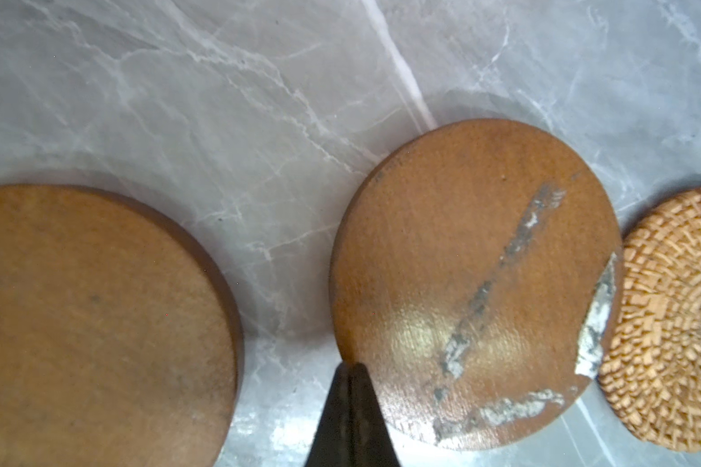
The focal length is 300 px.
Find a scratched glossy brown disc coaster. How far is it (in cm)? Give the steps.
Position in the image: (477, 239)
Edges: (461, 448), (487, 120)
Span in the image = √((487 − 461)² + (448 − 120)²) = 329 px
Physical span ≈ 10.8 cm
Distance = focal length × physical span / span in the image = 300 × 10.8 / 329 = 9.8 cm
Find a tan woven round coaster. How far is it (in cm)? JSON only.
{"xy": [696, 374], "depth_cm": 12.6}
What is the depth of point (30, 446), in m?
0.091
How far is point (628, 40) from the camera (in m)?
0.119
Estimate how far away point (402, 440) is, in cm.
11.6
